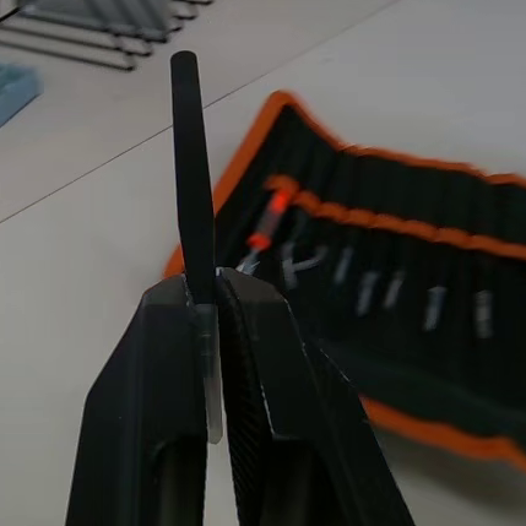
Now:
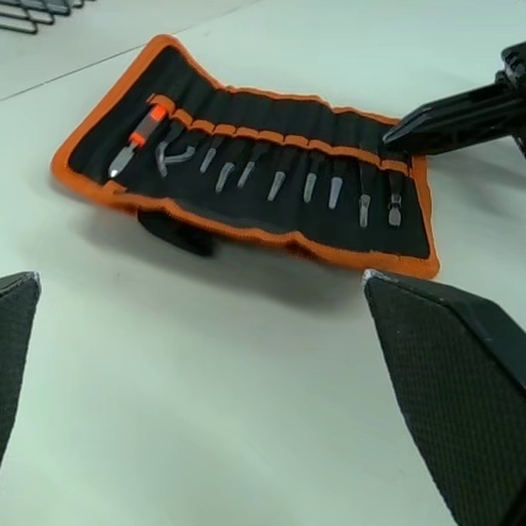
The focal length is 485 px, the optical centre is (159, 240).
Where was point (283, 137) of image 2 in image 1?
[436, 231]
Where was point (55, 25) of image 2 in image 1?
[153, 56]
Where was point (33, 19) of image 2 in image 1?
[128, 49]
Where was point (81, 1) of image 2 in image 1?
[179, 23]
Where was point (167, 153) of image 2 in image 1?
[295, 258]
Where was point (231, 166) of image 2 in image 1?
[373, 276]
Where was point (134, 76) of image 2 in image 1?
[250, 149]
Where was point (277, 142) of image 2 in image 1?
[428, 239]
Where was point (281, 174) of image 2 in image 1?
[441, 291]
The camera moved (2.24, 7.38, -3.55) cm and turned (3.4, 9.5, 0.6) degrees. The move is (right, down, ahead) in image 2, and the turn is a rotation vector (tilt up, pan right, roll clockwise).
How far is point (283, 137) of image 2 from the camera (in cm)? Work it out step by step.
Match in image 1: (436, 231)
Lens distortion: small
With the camera's turn undone = (436, 231) rotated by (-3.4, -9.5, -0.6) degrees = (338, 257)
Parallax in y = 257 − 137 = 120 px
Pixels from centre = 257 − 240 = 17 px
Depth = (focal length × move down − pixels from centre × move ahead) ÷ parallax = (485 × 7.38 − 17 × (-3.55)) ÷ 120 = (3579.3 − (-60.35)) ÷ 120 = 3639.65 ÷ 120 = 30.3 cm
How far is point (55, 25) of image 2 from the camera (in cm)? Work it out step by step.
Match in image 1: (153, 56)
Lens distortion: small
With the camera's turn undone = (153, 56) rotated by (-3.4, -9.5, -0.6) degrees = (71, 86)
Parallax in y = 86 − 25 = 61 px
Pixels from centre = 86 − 240 = -154 px
Depth = (focal length × move down − pixels from centre × move ahead) ÷ parallax = (485 × 7.38 − (-154) × (-3.55)) ÷ 61 = (3579.3 − 546.7) ÷ 61 = 3032.6 ÷ 61 = 49.7 cm
